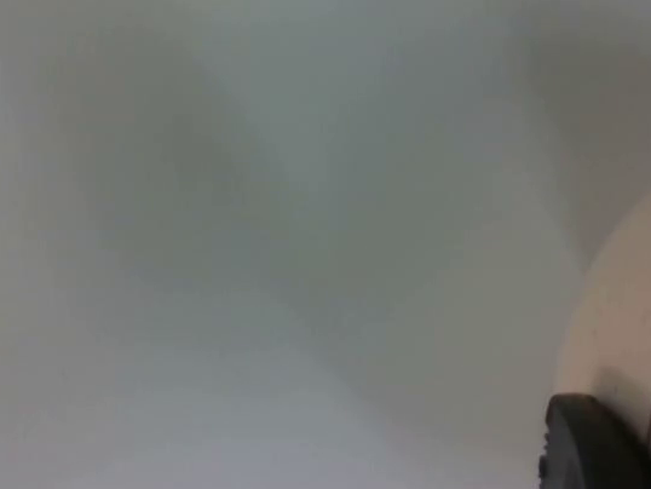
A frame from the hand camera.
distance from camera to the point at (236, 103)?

About 22.8 cm.

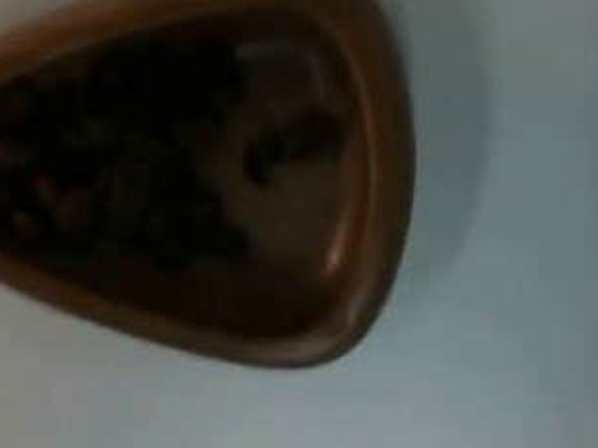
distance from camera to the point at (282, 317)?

About 23.1 cm.

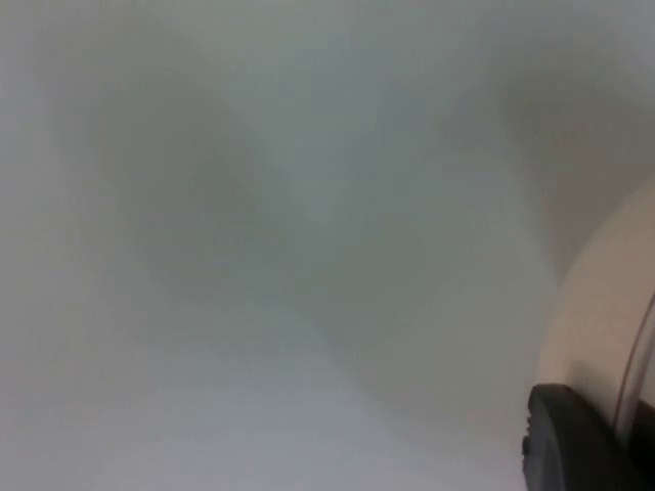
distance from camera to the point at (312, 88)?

About 22.6 cm.

